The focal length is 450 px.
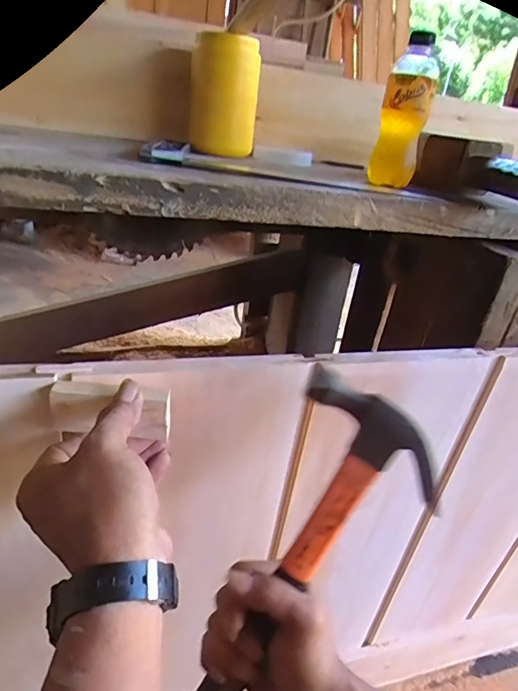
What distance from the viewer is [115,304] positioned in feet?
3.213

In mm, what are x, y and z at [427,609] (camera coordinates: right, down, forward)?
(281, 440, 758)

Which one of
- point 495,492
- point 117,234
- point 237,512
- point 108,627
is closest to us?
point 108,627

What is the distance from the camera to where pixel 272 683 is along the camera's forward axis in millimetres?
340

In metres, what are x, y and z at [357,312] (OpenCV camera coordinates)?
(0.221, -0.075, 1.020)

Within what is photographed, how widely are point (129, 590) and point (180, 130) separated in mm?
654

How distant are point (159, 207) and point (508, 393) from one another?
0.430 m

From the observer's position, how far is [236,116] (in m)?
0.649

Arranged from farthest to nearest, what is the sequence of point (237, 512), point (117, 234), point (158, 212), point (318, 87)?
point (117, 234)
point (318, 87)
point (237, 512)
point (158, 212)

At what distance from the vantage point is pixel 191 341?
1754mm

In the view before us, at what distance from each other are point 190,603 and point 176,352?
1.090 metres

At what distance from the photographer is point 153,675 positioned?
229 mm

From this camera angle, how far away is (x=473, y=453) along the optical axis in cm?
58.5

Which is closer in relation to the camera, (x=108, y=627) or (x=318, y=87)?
(x=108, y=627)

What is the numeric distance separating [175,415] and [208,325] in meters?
1.801

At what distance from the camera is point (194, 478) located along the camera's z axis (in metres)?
0.432

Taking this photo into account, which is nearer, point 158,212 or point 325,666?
point 325,666

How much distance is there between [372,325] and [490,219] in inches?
17.51

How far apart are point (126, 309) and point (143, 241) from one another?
8.12 inches

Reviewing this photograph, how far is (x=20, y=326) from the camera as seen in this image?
95.7cm

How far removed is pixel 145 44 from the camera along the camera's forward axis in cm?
65.6

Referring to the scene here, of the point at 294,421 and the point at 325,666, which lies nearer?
the point at 325,666

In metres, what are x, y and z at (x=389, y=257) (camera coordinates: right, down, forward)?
(0.239, -0.161, 0.830)
